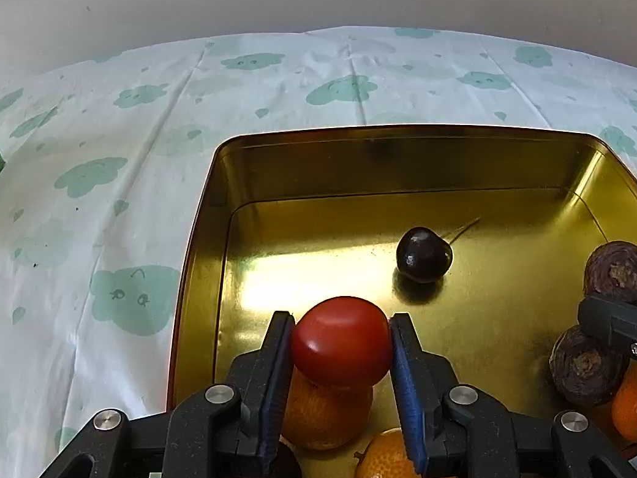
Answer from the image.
The small dark fruit near (424, 256) never gets reached by a sideways scan starting at the image centre if the scan goes which way, right or left?
Left.
Rotating the picture 90 degrees counterclockwise, which would sit farther right, the small dark fruit near (424, 256) or the red tomato near (342, 342)?
The red tomato.
In a vertically flipped version of this photo, is the small dark fruit near (424, 256) on the left or right?
Right.
If you swept your eyes up from the bottom edge of the picture, which of the red tomato near (342, 342) or the small dark fruit near (424, 256) would you come to first?
The red tomato.
